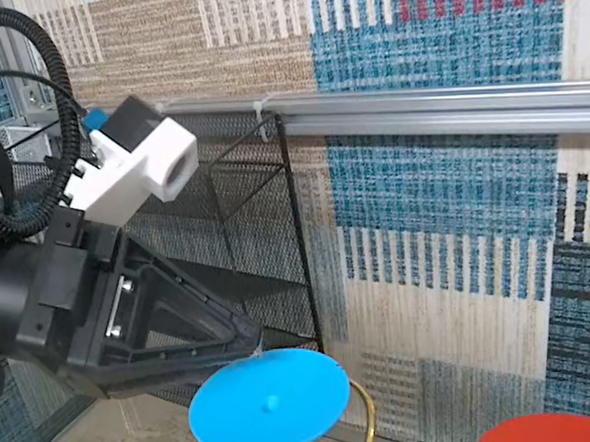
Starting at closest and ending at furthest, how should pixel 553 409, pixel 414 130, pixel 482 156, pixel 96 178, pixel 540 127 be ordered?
1. pixel 96 178
2. pixel 540 127
3. pixel 414 130
4. pixel 482 156
5. pixel 553 409

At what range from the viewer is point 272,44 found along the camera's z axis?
2.055 feet

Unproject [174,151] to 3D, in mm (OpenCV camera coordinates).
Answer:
(-67, -33, 328)

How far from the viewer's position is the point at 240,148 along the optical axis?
0.643 metres

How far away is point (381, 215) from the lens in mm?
651

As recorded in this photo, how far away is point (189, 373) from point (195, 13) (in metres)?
0.457

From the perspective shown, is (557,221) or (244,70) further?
(244,70)

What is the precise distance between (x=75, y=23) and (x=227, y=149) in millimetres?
257

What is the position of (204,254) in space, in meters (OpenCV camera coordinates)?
(-0.122, 0.043, 0.785)

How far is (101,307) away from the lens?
0.267 metres

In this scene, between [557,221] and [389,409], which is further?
[389,409]

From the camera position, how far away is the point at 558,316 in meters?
0.604

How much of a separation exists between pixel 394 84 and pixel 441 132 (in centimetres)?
7.8

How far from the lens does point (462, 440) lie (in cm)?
70.4

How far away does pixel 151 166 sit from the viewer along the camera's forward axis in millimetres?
320

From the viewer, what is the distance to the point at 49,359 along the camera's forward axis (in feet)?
0.833

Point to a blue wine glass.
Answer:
(269, 400)

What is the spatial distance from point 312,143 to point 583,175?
0.251 meters
